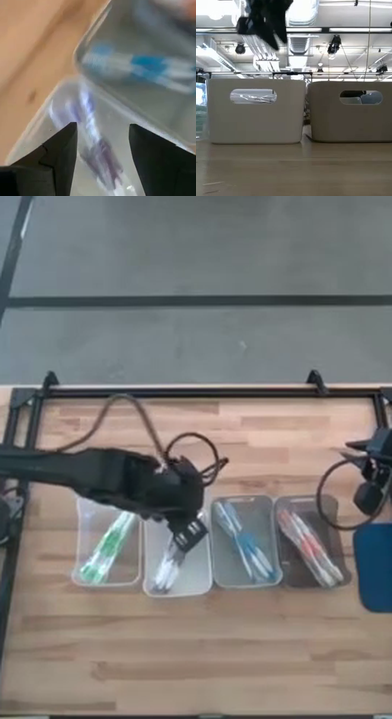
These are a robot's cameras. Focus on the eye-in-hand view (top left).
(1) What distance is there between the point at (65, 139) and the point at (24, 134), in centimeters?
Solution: 20.6
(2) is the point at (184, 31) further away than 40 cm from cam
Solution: No
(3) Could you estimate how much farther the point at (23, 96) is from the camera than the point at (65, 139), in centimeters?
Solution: 18.5
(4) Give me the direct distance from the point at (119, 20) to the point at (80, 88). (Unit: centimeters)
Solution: 15.1
